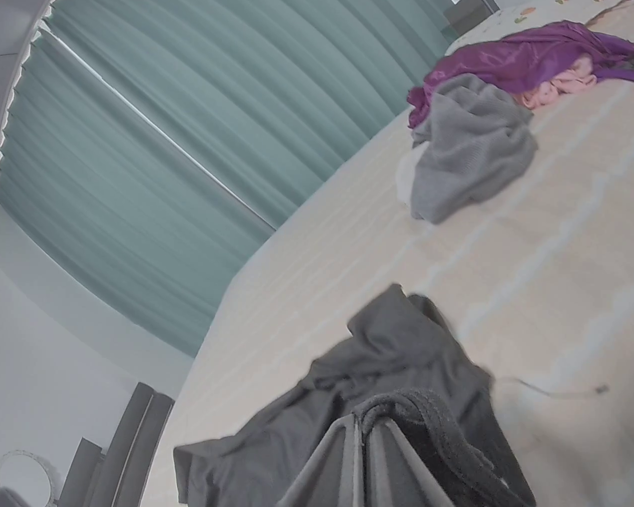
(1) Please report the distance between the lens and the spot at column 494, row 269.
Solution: From where the picture was taken, the spot at column 494, row 269 is about 7.6 in away.
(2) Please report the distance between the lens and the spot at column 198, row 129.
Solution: From where the picture was taken, the spot at column 198, row 129 is about 55.6 in away.
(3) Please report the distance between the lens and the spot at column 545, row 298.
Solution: From where the picture was taken, the spot at column 545, row 298 is about 5.5 in away.
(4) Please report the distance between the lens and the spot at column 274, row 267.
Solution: From where the picture was taken, the spot at column 274, row 267 is about 33.2 in away.
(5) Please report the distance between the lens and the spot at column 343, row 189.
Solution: From where the picture was taken, the spot at column 343, row 189 is about 32.7 in away.
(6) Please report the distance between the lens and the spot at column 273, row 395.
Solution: From where the picture was taken, the spot at column 273, row 395 is about 13.4 in away.
